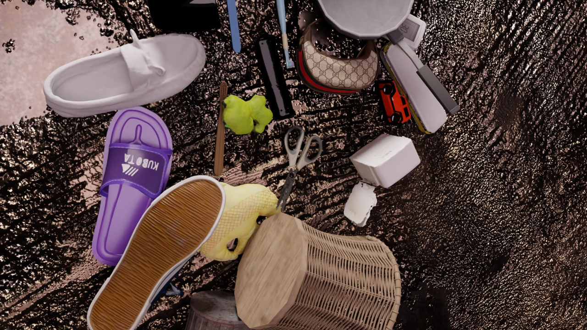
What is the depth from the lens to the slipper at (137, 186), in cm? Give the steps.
Edges: (136, 106), (115, 264)
Physical span across the line of sight: about 25.5 cm
Span in the image = sqrt((136 - 115)^2 + (264 - 106)^2) = 159 px
Focal length: about 420 px
Depth = focal length * physical span / span in the image = 420 * 25.5 / 159 = 67.4 cm
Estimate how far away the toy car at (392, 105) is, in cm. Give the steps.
Edges: (384, 79), (399, 124)
Physical span across the line of sight: about 9.4 cm
Span in the image = sqrt((399 - 384)^2 + (124 - 79)^2) = 47 px
Depth = focal length * physical span / span in the image = 420 * 9.4 / 47 = 84.0 cm
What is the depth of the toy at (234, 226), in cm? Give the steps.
Edges: (253, 183), (229, 260)
Physical span across the line of sight: about 14.4 cm
Span in the image = sqrt((253 - 229)^2 + (260 - 183)^2) = 81 px
Depth = focal length * physical span / span in the image = 420 * 14.4 / 81 = 74.7 cm
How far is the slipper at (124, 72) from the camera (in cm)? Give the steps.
Edges: (44, 94), (204, 48)
Physical span across the line of sight: about 25.4 cm
Span in the image = sqrt((204 - 44)^2 + (94 - 48)^2) = 166 px
Depth = focal length * physical span / span in the image = 420 * 25.4 / 166 = 64.3 cm
